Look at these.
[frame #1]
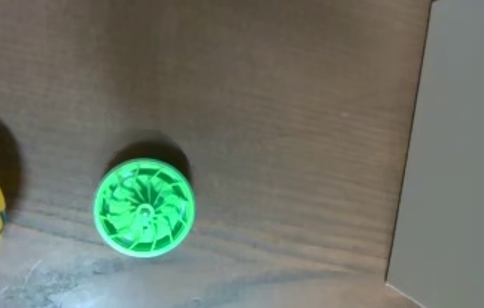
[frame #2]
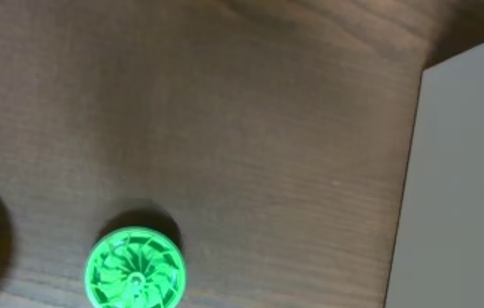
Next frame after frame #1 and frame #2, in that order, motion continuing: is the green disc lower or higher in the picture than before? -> lower
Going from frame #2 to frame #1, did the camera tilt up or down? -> down
